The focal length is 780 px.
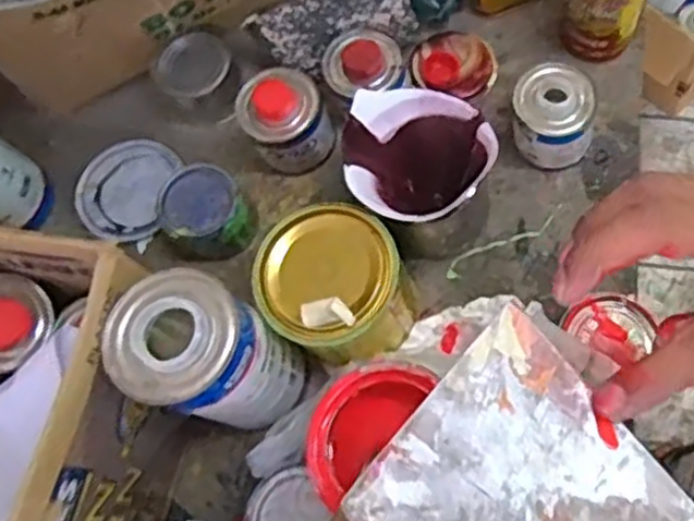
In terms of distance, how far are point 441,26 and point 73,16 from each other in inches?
13.28

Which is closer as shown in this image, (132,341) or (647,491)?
(647,491)

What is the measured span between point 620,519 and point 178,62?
0.623m

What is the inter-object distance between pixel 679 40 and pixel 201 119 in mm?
837

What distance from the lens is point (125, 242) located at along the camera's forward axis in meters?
0.768

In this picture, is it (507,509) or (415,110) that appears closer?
(507,509)

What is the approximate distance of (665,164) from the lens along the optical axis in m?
1.369

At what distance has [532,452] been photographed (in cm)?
29.1

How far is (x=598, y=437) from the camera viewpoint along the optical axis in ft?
0.954

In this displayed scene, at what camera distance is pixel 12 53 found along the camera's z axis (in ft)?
2.402

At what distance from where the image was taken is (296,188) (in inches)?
30.15

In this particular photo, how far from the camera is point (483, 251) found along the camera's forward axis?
2.323 ft

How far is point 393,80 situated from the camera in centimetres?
69.2

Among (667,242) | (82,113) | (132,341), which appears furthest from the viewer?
(82,113)

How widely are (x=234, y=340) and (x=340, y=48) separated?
29.6 cm

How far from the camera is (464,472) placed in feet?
0.953

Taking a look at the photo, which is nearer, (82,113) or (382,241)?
(382,241)

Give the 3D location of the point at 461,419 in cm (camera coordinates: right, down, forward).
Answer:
(4.3, 5.9, 29.7)

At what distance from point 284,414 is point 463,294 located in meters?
0.181

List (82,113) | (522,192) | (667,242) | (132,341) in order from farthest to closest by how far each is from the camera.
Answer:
(82,113) → (522,192) → (132,341) → (667,242)

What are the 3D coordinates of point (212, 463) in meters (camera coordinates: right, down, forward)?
(-0.107, 0.166, 0.704)

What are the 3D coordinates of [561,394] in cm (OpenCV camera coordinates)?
(8.3, 5.1, 29.8)

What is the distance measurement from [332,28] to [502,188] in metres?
0.227
